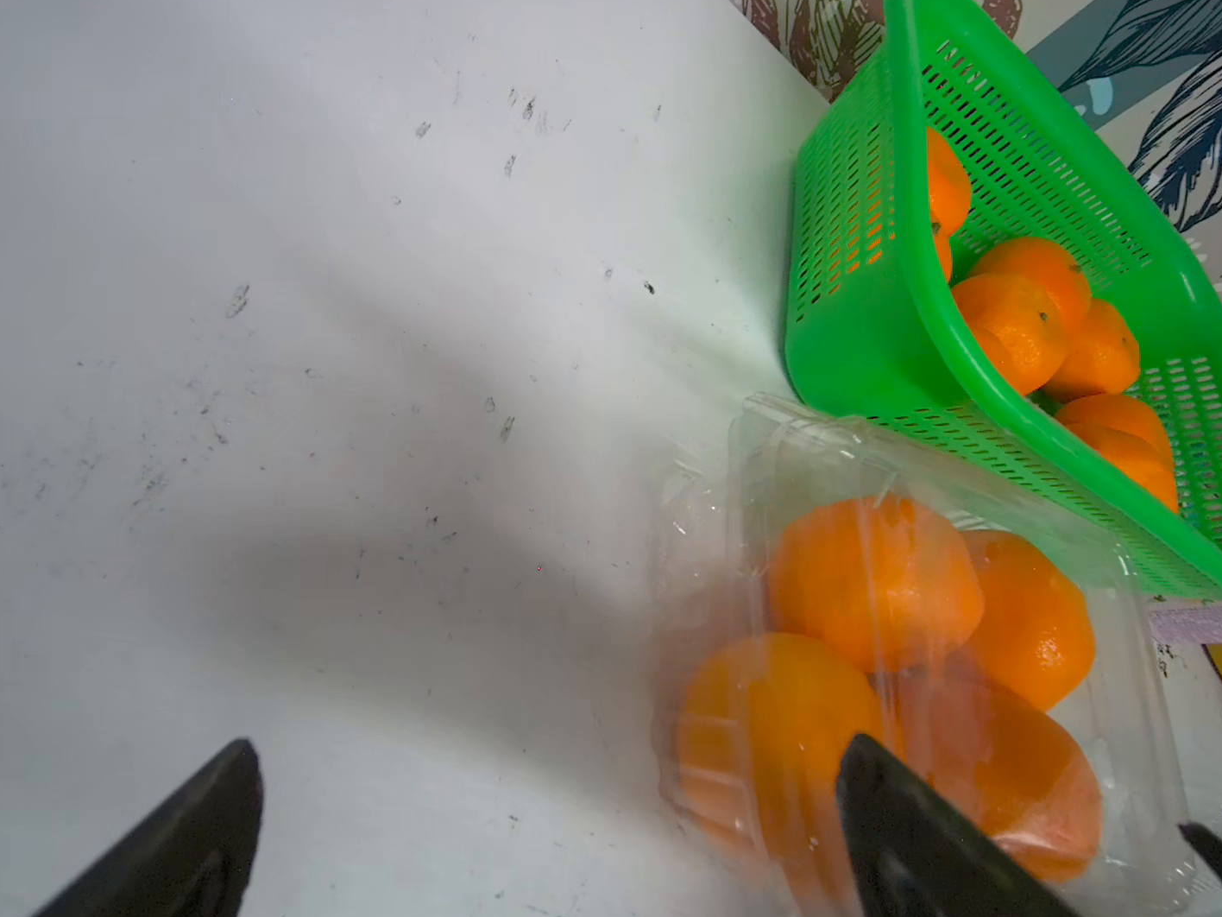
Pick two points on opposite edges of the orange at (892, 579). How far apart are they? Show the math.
Physical size ≈ 7.4 cm
Opposite edges: (773, 610), (969, 560)
Size in the image = √((969 − 773)² + (610 − 560)²) = 202 px
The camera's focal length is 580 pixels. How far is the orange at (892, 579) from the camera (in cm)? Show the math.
Distance = focal length × physical size / size in the image = 580 × 7.4 / 202 = 21.2 cm
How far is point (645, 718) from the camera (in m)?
0.215
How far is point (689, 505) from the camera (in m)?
0.255
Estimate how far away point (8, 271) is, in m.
0.161
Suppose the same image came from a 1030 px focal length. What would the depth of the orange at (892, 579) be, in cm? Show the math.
Distance = focal length × physical size / size in the image = 1030 × 7.4 / 202 = 37.7 cm
